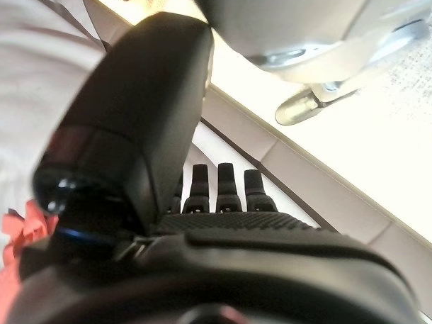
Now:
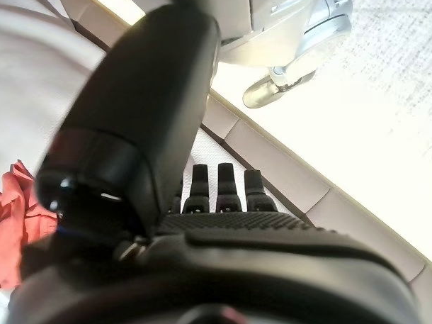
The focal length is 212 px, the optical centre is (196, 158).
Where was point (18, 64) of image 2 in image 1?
[48, 85]
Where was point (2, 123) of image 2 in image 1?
[30, 145]
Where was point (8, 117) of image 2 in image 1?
[36, 139]
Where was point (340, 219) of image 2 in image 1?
[401, 256]
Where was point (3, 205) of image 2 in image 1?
[25, 233]
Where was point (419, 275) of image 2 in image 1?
out of view
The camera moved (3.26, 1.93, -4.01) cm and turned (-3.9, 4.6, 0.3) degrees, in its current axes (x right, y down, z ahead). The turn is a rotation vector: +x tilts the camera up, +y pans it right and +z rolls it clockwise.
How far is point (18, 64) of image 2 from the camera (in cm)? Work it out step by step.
Same point in image 1: (48, 85)
Lens distortion: small
Corrected for the turn = (48, 85) rotated by (3.9, -4.6, -0.3) degrees = (16, 64)
Parallax in x = 16 - 18 = -2 px, too small to triangulate
Estimated depth ~ 42.0 cm
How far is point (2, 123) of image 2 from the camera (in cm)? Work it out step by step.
Same point in image 1: (30, 145)
Lens distortion: small
Corrected for the turn = (30, 145) rotated by (3.9, -4.6, -0.3) degrees = (-1, 130)
Parallax in y = 130 - 123 = 7 px, too small to triangulate
Estimated depth ~ 41.3 cm
